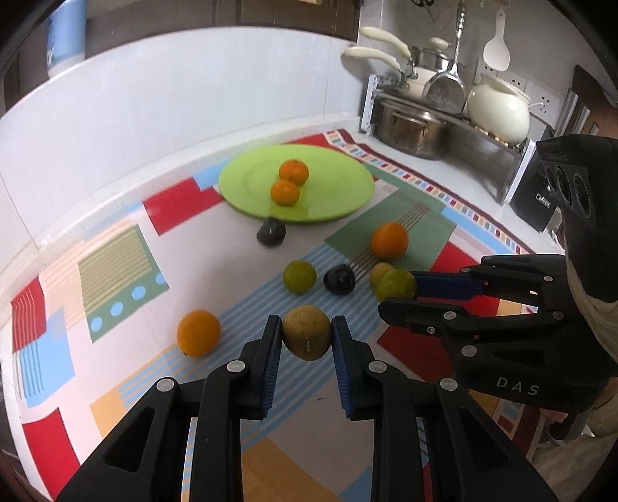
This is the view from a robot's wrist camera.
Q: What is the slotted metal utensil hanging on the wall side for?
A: It is used for turning or lifting food while cooking.
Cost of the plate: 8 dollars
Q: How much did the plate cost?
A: The plate cost 8 dollars.
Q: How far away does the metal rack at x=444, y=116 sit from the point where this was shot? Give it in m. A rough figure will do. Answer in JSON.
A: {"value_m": 0.36}
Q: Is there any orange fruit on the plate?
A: Yes, there is.
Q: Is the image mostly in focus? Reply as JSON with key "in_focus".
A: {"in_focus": true}
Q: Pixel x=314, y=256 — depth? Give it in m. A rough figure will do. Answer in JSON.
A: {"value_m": 0.24}
